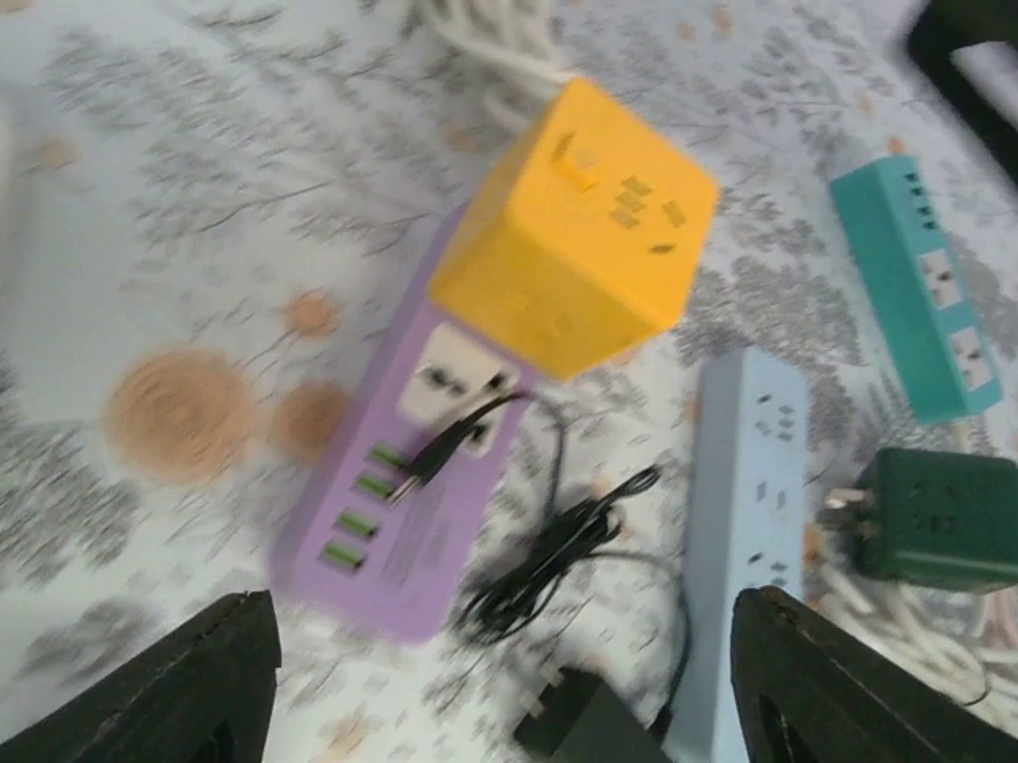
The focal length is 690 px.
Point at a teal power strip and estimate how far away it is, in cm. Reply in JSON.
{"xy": [901, 250], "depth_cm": 39.4}
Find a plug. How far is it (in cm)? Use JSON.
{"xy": [929, 515], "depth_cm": 30.4}
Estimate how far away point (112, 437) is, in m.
0.199
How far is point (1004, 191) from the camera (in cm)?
54.9
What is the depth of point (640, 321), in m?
0.192
